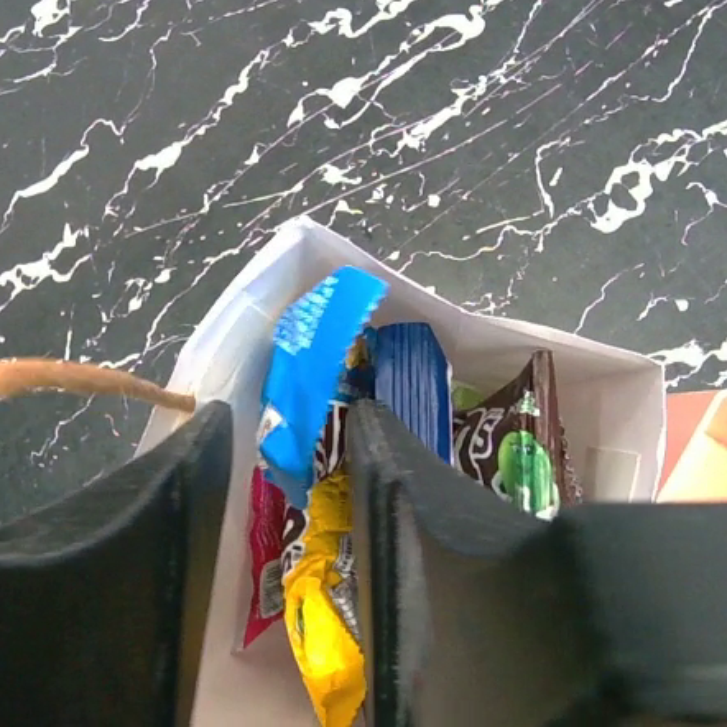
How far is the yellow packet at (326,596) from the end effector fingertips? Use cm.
Looks like 8.4 centimetres.
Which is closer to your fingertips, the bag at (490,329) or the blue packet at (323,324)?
The blue packet is closer.
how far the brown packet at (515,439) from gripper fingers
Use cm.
Something like 5.4 centimetres.
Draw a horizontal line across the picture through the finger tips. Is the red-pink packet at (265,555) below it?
Yes.
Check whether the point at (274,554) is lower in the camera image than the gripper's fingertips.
Yes.
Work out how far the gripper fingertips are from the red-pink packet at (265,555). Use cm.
Roughly 10.6 centimetres.
